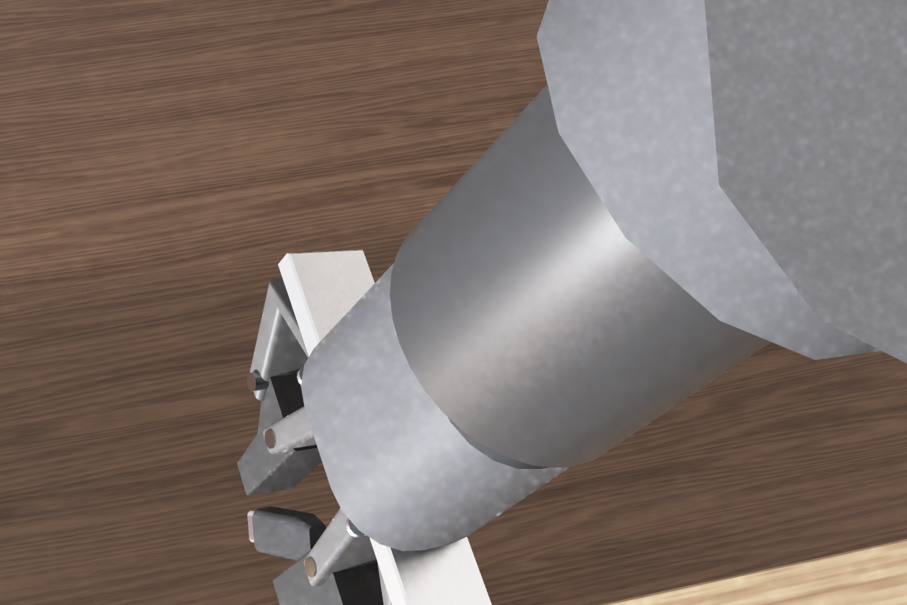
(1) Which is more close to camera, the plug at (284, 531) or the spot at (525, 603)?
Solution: The plug at (284, 531)
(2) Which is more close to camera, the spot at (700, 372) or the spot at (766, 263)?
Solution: The spot at (766, 263)
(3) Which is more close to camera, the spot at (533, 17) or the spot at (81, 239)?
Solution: The spot at (81, 239)
